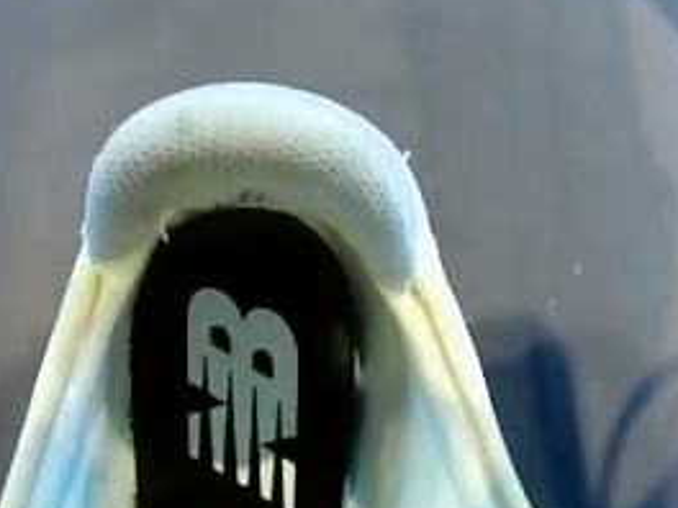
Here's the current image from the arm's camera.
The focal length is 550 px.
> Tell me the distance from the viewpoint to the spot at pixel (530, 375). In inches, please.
Approx. 7.4 inches
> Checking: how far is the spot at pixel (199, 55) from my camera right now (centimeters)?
Approx. 19.1 centimeters
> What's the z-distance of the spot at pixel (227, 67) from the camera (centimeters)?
Approx. 19.2 centimeters
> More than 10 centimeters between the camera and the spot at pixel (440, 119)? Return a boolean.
True
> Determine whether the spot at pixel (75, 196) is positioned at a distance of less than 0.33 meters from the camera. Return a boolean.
True
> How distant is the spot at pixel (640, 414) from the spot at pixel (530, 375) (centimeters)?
Approx. 5.9 centimeters
